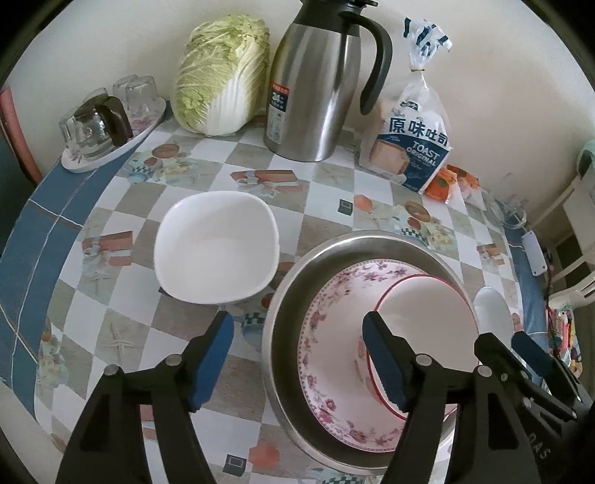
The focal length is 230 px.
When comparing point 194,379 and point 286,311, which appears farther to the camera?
point 286,311

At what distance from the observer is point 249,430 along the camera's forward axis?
0.17 m

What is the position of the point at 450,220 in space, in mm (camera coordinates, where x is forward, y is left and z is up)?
(347, -284, 65)

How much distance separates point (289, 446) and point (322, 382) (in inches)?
3.39

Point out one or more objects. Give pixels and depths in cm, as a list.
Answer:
- cabbage [219, 75]: 22.1 cm
- squarish white bowl [216, 246]: 25.1 cm
- steel thermos jug [320, 86]: 23.9 cm
- floral plate [327, 309]: 19.8 cm
- red-rimmed white bowl [424, 309]: 17.5 cm
- steel basin [277, 335]: 16.6 cm

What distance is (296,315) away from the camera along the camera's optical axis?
0.18m

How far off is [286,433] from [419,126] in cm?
38.4

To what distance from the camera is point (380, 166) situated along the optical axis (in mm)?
340

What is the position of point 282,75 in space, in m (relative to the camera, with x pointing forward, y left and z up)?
(0.234, 0.019, 0.241)

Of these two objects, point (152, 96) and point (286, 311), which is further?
point (152, 96)

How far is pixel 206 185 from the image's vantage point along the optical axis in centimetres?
28.9

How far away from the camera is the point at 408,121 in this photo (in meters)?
0.25

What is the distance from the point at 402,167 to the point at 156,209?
1.239 ft

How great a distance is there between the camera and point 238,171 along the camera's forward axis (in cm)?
31.1

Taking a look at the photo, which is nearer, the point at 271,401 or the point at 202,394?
the point at 202,394

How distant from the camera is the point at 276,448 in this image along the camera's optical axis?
0.16 metres

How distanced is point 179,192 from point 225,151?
0.11 m

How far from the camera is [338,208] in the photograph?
306mm
